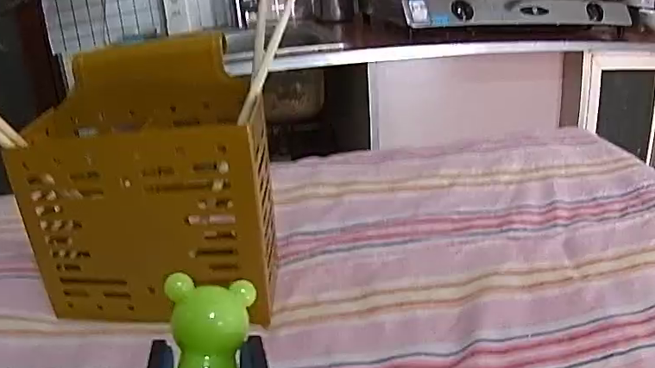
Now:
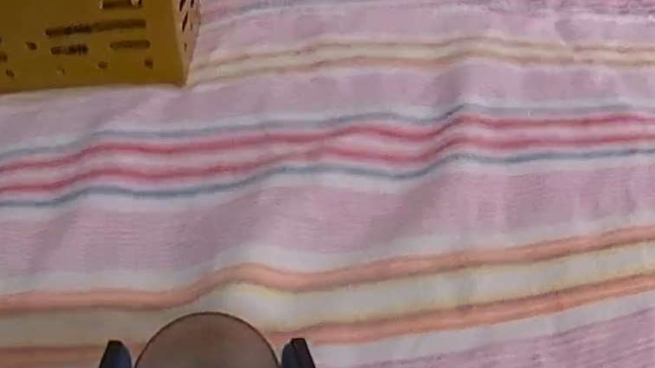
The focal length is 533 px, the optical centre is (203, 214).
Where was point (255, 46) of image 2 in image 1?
[323, 292]
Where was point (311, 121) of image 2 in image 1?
[365, 361]
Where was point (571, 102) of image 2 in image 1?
[565, 320]
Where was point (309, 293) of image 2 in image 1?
out of view
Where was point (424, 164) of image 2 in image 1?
out of view
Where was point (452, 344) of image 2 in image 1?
out of view
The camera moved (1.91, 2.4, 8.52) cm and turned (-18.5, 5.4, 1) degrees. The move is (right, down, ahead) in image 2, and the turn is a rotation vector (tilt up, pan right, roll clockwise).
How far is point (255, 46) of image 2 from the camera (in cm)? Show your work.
Same point in image 1: (323, 292)
Lens distortion: too large to triangulate
Estimated depth ≈ 25.7 cm
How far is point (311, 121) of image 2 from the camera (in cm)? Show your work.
Same point in image 1: (365, 361)
Lens distortion: too large to triangulate
Estimated depth ≈ 20.7 cm
